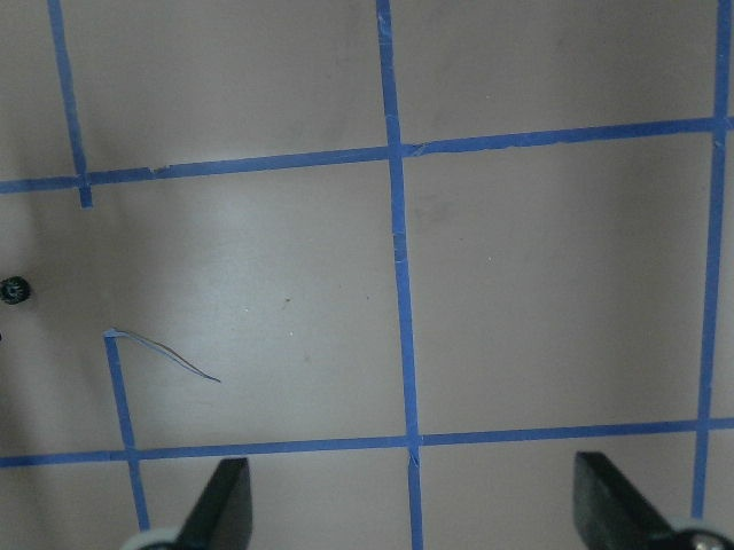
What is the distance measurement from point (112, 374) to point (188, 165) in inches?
7.50

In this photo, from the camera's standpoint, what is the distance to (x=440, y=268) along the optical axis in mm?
422

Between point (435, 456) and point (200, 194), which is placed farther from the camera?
point (435, 456)

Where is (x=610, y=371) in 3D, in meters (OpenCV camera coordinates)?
(0.196, 0.079, 0.433)

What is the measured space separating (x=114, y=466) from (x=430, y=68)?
0.429 meters

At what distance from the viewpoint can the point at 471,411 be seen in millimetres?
446

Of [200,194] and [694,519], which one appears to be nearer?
[200,194]

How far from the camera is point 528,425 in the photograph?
446mm

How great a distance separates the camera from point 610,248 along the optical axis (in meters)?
0.412

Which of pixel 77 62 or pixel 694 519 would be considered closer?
pixel 77 62

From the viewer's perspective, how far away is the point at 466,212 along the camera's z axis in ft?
1.350

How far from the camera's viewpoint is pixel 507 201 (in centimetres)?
40.8

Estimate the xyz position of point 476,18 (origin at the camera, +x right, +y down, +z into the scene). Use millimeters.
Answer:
(77, -184, 383)

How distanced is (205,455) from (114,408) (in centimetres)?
8.9

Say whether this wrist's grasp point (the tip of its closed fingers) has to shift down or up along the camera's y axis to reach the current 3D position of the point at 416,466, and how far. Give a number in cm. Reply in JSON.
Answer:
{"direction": "down", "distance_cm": 10.8}

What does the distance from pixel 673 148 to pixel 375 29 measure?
0.777 ft

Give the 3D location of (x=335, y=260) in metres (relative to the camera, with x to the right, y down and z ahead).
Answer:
(-0.027, -0.011, 0.424)

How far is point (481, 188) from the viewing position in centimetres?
40.7

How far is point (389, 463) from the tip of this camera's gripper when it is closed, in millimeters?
317

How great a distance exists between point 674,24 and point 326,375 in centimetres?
37.1

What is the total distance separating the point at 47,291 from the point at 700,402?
54.5cm

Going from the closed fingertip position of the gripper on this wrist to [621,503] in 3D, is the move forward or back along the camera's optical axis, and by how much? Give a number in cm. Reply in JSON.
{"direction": "back", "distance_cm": 4.3}

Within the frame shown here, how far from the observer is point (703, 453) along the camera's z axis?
17.49 inches

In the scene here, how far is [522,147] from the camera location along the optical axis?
1.311ft

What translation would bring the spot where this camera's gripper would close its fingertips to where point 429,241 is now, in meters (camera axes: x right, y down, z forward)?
(0.035, -0.084, 0.257)
